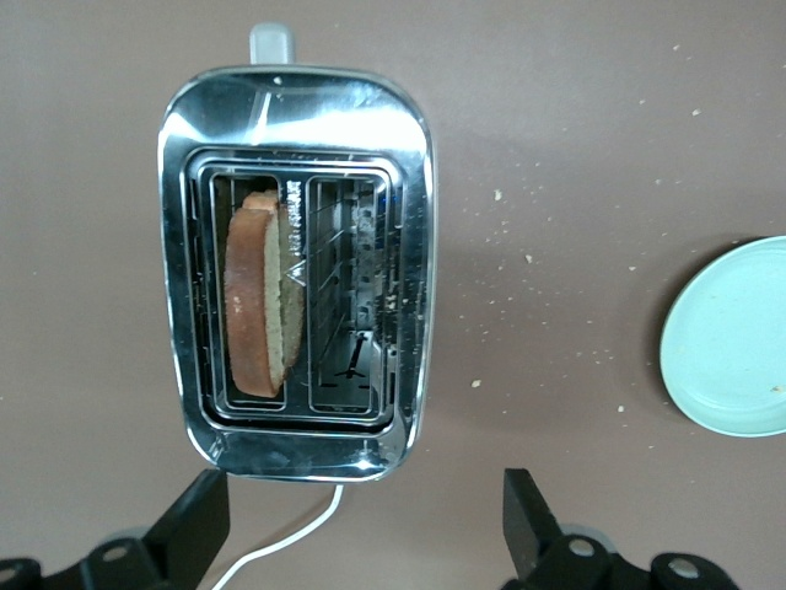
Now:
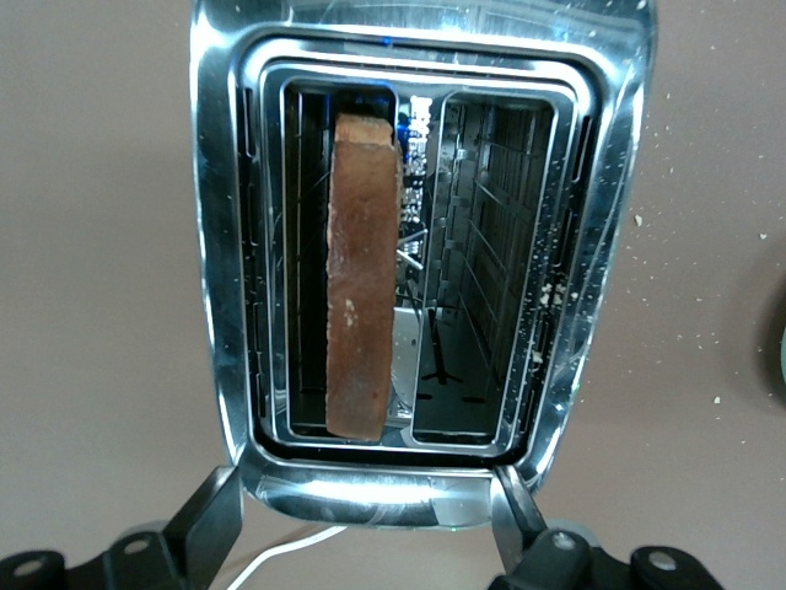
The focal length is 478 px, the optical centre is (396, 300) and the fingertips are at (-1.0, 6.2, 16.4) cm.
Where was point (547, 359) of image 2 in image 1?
[397, 347]
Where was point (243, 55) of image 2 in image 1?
[189, 161]
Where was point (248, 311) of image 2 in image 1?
[197, 318]
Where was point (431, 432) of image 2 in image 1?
[325, 405]
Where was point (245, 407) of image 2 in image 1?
[195, 385]
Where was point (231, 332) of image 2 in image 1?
[185, 332]
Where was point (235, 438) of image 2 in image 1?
[189, 409]
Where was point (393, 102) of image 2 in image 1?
[278, 184]
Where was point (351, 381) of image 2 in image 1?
[242, 348]
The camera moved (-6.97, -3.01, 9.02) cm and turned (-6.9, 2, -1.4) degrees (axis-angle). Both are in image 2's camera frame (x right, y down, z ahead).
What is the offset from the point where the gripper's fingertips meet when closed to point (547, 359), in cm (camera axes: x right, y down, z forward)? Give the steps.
Same point in image 1: (397, 347)
Lens distortion: small
Without the rotation = (397, 347) rotated by (6.9, -2, 1.4) degrees = (380, 289)
Shift in x = 380 - 547 = -167 px
Pixels from centre = 380 - 396 = -16 px
Depth = (focal length * move right - pixels from centre * move ahead) / shift = (478 * (-6.97) - (-16) * 9.02) / (-167) = (-3331.66 - (-144.32)) / (-167) = -3187.34 / (-167) = 19.1 cm
Right of the camera = (x - centre x) * depth / focal length = (547 - 396) * 19.1 / 478 = 6.0 cm
Down from the camera = (y - centre y) * depth / focal length = (359 - 300) * 19.1 / 478 = 2.4 cm
Offset = (right, down, depth) - fingertips = (6.0, 2.4, 19.1) - (-1.0, 6.2, 16.4) = (7.0, -3.8, 2.7) cm
Would closing now pinch that exact spot? no
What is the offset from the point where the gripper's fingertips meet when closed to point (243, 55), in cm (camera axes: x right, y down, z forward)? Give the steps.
Same point in image 1: (189, 161)
Lens distortion: small
Without the rotation = (189, 161) rotated by (6.9, -2, 1.4) degrees = (163, 87)
Shift in x = 163 - 243 = -80 px
Pixels from centre = 163 - 396 = -233 px
Depth = (focal length * move right - pixels from centre * move ahead) / shift = (478 * (-6.97) - (-233) * 9.02) / (-80) = (-3331.66 - (-2101.66)) / (-80) = -1230 / (-80) = 15.4 cm
Right of the camera = (x - centre x) * depth / focal length = (243 - 396) * 15.4 / 478 = -4.9 cm
Down from the camera = (y - centre y) * depth / focal length = (55 - 300) * 15.4 / 478 = -7.9 cm
Offset = (right, down, depth) - fingertips = (-4.9, -7.9, 15.4) - (-1.0, 6.2, 16.4) = (-3.9, -14.1, -1.0) cm
Would closing now pinch that exact spot? no
